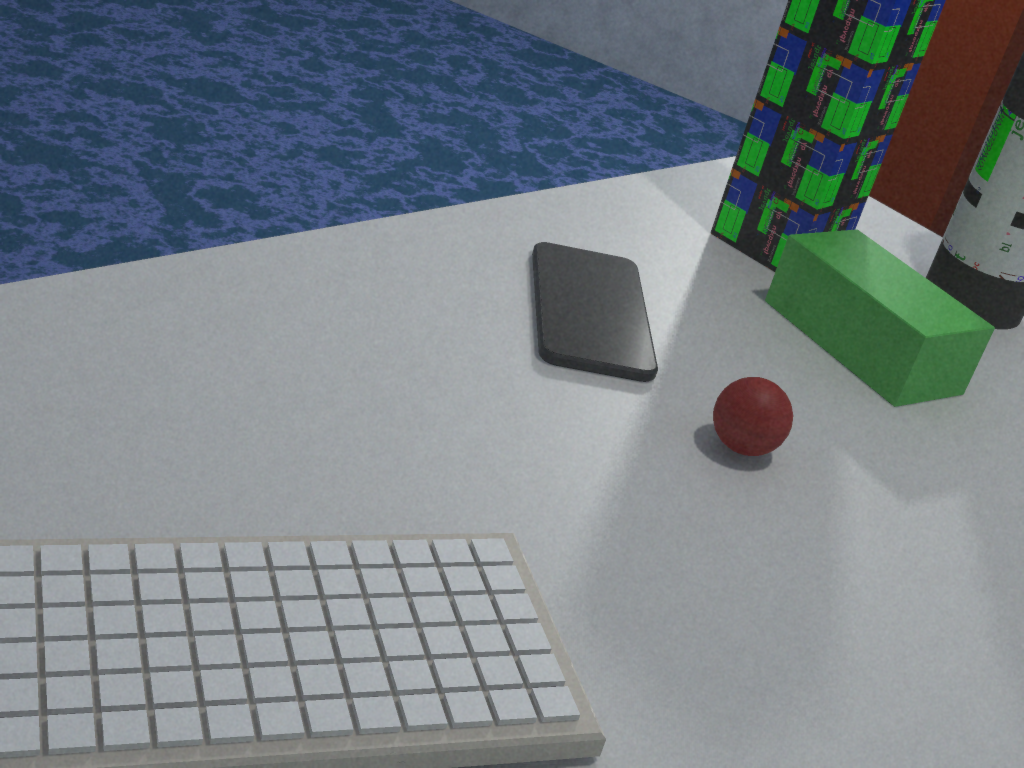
[INFO] breadth of the ball: 1.7 in.
[INFO] the ball observed depth: 30.5 in.
[INFO] the phone depth (from camera): 35.0 in.
